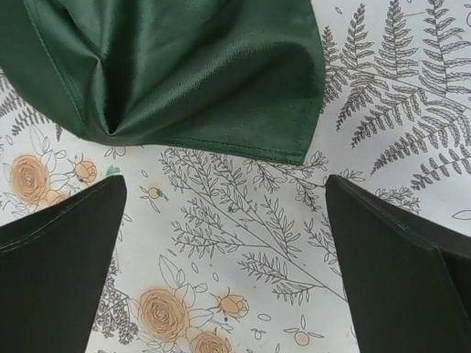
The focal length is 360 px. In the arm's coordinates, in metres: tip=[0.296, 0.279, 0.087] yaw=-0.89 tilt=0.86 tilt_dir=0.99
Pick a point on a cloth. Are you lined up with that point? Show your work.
Cloth: at (204, 204)
Where the gripper would land if it went straight down: (265, 162)
Offset right in the picture ≈ -0.041 m
Offset up in the picture ≈ -0.030 m
Picture right, in the arm's axes = (cos(yaw), sin(yaw)) = (cos(-0.89), sin(-0.89)) = (0.629, -0.777)
Picture up, in the arm's axes = (-sin(yaw), cos(yaw)) = (0.777, 0.629)
Move = offset right × picture right + offset up × picture up = -0.041 × (0.629, -0.777) + (-0.030) × (0.777, 0.629) = (-0.049, 0.013) m
Goal = tip + move = (0.296, 0.279) + (-0.049, 0.013) = (0.247, 0.292) m
Length of the move = √((-0.049)² + 0.013²) = 0.051 m
Lined up (within 0.02 m)? 0.051 ≥ 0.02, so no
